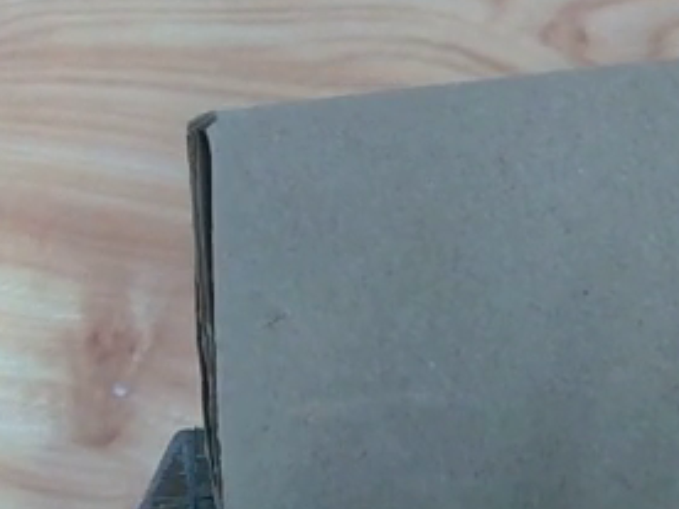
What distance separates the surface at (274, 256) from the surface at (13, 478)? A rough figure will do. Roughly 13 cm.
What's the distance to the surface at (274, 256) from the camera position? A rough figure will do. Roughly 11 cm.
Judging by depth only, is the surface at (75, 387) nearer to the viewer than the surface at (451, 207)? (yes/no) No.
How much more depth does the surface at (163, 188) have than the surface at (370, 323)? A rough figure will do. Roughly 12 cm.
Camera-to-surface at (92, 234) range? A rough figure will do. Roughly 22 cm.
